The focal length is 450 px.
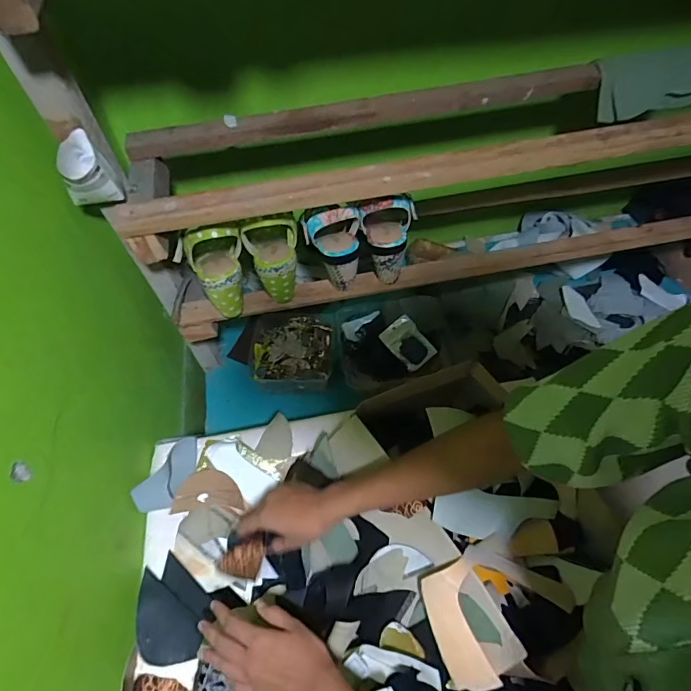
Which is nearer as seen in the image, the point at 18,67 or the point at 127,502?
the point at 18,67

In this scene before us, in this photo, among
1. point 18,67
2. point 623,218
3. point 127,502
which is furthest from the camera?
point 623,218

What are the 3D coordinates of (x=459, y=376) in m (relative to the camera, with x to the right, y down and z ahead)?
(0.160, 0.044, 0.625)

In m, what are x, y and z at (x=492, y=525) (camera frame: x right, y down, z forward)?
(0.184, 0.225, 0.558)

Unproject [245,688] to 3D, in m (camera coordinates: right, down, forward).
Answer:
(-0.102, 0.352, 0.457)

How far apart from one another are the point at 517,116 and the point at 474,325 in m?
0.419

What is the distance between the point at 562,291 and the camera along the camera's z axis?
100.7 centimetres

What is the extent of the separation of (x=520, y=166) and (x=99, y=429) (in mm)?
649

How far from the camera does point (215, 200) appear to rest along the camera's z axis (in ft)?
1.832

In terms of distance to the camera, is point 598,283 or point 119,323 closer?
point 119,323

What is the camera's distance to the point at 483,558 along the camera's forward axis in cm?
53.1

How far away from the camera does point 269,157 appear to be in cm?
84.5

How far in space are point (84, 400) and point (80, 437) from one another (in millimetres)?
55

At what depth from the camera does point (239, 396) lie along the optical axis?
917mm

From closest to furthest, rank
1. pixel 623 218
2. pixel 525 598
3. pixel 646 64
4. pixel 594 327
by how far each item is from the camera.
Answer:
pixel 525 598, pixel 646 64, pixel 594 327, pixel 623 218

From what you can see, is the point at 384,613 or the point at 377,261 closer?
the point at 384,613

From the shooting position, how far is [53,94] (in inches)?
18.86

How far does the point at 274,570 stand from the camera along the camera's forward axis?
23.63 inches

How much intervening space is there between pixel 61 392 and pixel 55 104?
0.316m

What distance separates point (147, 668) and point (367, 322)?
654 mm

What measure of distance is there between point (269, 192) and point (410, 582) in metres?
0.507

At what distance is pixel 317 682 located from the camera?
16.61 inches

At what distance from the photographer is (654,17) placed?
0.875 meters
